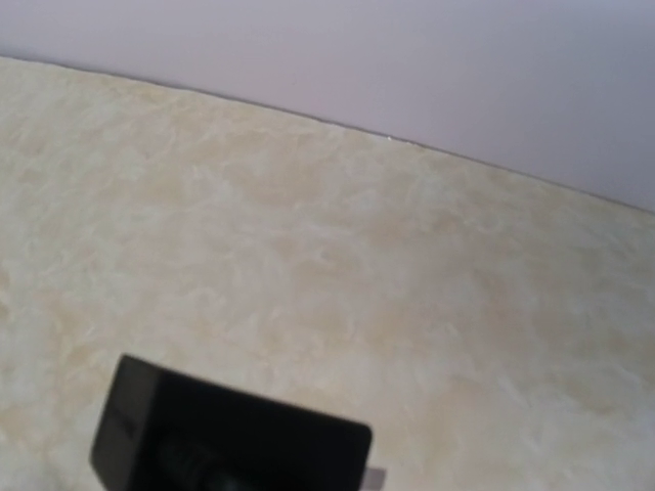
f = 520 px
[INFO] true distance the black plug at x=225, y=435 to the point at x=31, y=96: 46 centimetres.
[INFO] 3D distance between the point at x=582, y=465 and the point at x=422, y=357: 10 centimetres.
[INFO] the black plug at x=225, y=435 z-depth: 9 centimetres.
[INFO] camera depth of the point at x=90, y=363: 29 centimetres.
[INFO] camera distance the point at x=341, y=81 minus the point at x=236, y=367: 6 centimetres.
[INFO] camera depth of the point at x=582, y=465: 23 centimetres.
